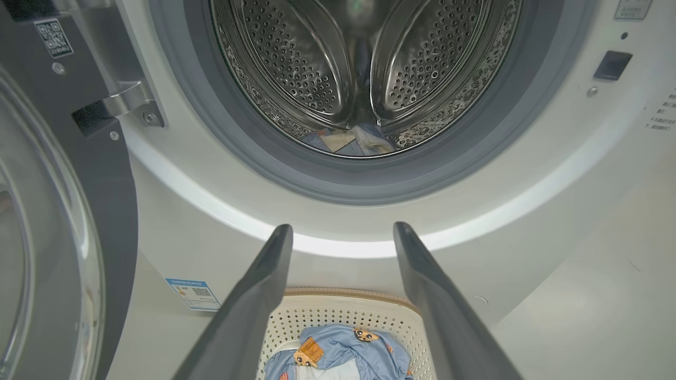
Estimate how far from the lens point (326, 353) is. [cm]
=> It's roughly 39.4 centimeters from the lens.
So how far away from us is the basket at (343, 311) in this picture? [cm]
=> 40.1 centimeters or so.
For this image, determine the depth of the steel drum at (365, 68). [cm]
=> I'd estimate 46.6 centimeters.
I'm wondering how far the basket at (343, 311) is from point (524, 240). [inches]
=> approx 10.6 inches
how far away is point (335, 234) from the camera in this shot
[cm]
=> The camera is 33.1 centimeters from point (335, 234).
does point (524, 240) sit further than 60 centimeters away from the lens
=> no
